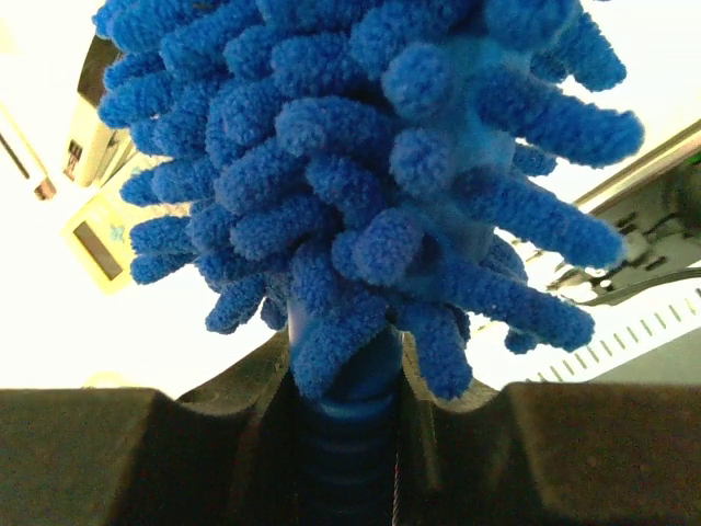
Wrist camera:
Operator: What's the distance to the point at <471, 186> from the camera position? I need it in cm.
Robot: 6.4 cm
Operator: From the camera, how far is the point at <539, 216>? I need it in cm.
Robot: 6.2 cm
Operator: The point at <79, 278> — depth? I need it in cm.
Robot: 43.9 cm
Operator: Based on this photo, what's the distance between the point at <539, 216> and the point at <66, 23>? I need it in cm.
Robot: 45.3 cm
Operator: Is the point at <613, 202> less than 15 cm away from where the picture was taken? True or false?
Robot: false
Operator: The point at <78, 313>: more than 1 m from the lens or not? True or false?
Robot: false
